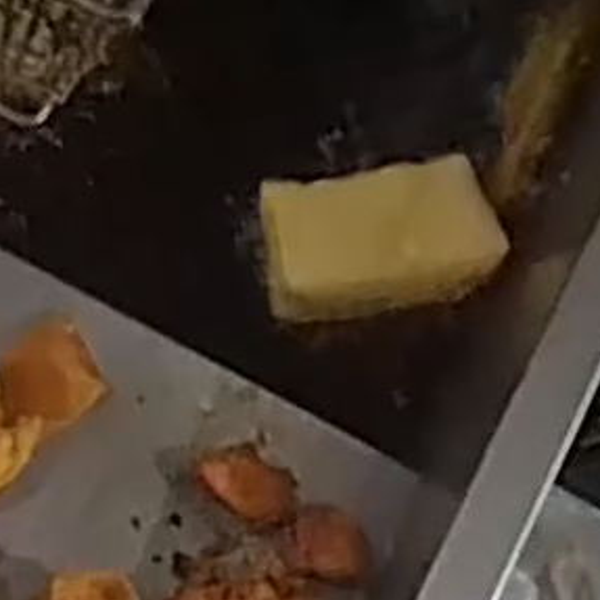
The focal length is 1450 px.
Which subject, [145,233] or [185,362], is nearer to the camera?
[185,362]

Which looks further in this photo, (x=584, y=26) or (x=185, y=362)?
(x=584, y=26)

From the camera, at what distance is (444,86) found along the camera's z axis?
0.733 m

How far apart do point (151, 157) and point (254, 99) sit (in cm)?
6.6

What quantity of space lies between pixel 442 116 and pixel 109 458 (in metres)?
0.250

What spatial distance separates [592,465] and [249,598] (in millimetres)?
577

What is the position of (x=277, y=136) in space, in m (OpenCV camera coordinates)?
(-0.012, -0.082, 0.748)

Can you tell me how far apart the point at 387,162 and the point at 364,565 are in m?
0.215

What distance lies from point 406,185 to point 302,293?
0.241 feet

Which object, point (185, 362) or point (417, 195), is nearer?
point (185, 362)

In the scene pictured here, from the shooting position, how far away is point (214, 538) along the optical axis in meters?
0.614

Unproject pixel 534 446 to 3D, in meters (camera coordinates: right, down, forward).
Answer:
(0.088, 0.056, 0.560)

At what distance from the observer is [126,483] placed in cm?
60.7

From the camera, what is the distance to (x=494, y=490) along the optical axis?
557 millimetres

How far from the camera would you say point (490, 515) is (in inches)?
21.81

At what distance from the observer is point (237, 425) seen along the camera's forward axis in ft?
2.057

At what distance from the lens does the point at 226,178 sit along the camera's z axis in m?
0.731

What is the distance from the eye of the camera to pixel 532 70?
2.367ft

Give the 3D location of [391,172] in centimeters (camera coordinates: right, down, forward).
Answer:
(4.3, -5.9, 70.4)

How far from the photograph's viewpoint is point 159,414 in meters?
0.619

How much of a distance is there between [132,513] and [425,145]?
0.818 feet
